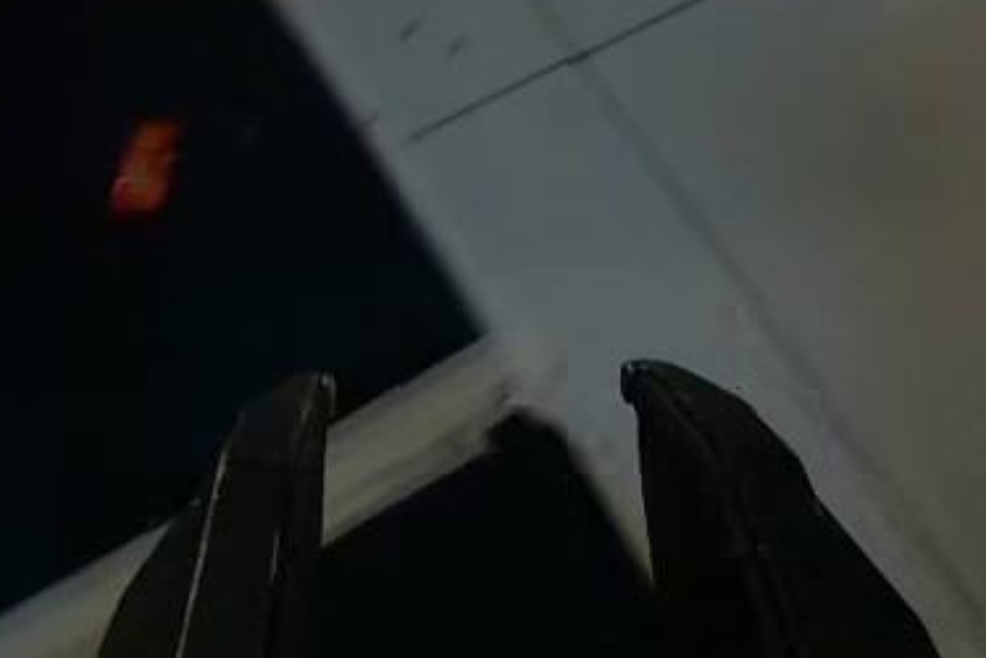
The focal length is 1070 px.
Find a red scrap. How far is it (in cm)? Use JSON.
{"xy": [145, 159], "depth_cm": 86.0}
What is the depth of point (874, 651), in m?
0.072
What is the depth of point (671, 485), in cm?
9.9
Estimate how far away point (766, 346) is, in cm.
83.4
